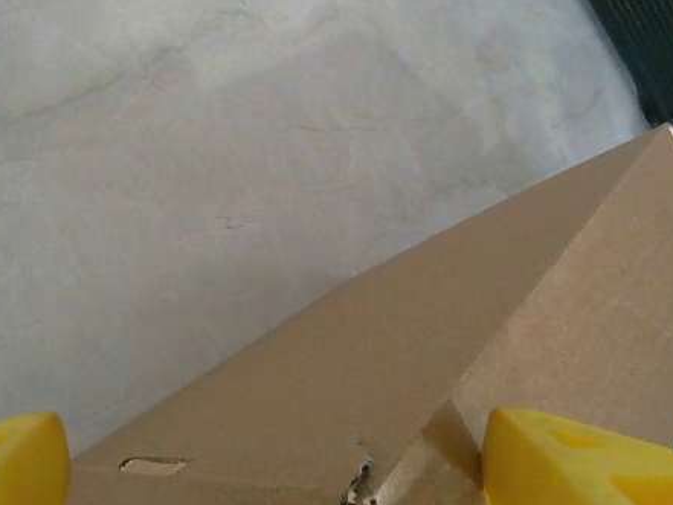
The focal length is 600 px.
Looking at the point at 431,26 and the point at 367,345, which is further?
the point at 431,26

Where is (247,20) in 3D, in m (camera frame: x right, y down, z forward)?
(-0.042, -0.109, 0.273)

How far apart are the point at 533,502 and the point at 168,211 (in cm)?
18.1

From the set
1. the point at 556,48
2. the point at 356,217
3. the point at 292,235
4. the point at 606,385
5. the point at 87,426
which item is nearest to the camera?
the point at 606,385

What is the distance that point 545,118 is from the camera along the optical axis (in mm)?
435

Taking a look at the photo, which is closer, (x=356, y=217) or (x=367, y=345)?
(x=367, y=345)

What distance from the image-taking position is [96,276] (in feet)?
0.681

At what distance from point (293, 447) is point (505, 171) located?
319 millimetres

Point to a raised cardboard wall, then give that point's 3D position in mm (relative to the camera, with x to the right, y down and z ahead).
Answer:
(399, 354), at (13, 21, 129)

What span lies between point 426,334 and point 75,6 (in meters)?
0.186

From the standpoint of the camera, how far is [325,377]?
0.139 m

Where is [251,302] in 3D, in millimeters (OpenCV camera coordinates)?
(-36, 21, 249)

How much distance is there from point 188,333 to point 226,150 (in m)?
0.080

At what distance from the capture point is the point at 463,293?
145mm

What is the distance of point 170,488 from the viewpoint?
115 millimetres

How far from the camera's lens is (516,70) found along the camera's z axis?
422 millimetres

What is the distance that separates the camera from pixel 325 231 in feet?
0.929

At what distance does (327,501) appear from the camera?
0.279 feet
